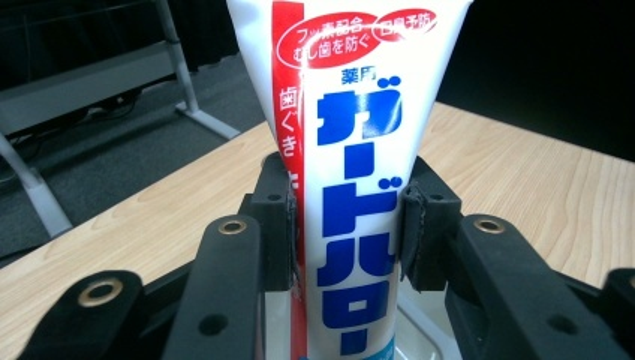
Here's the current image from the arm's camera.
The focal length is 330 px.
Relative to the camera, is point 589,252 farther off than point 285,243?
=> Yes.
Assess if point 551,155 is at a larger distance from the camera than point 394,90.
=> Yes.
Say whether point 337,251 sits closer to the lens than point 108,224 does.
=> Yes.
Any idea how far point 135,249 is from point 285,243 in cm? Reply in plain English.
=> I get 26.4 cm.
